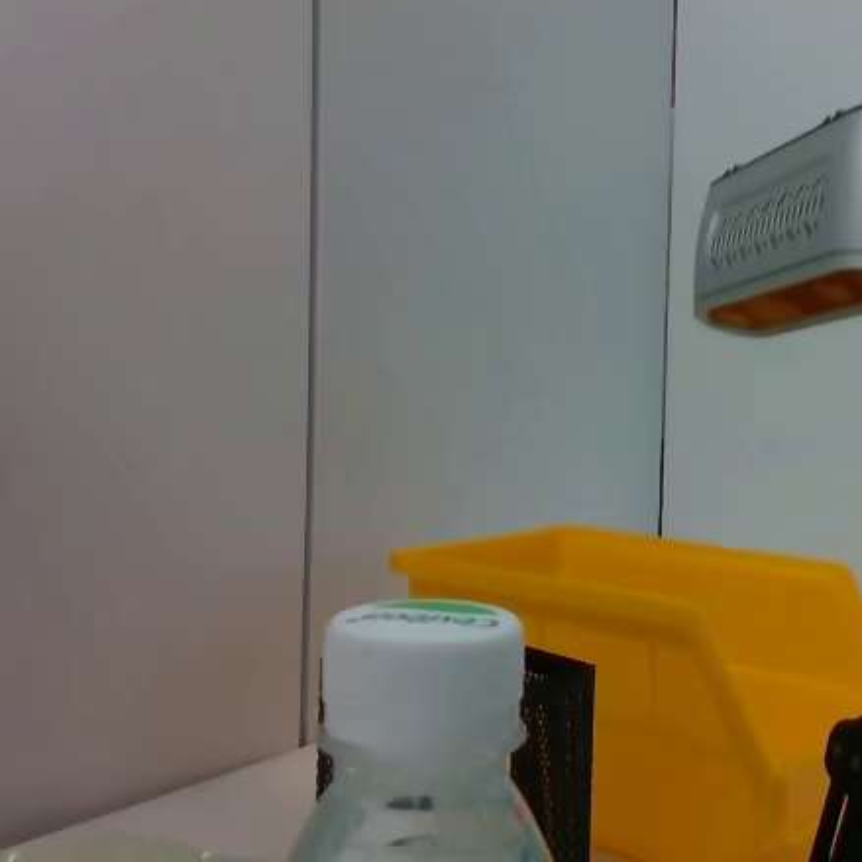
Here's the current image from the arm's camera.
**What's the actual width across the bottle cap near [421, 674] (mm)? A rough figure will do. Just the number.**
31

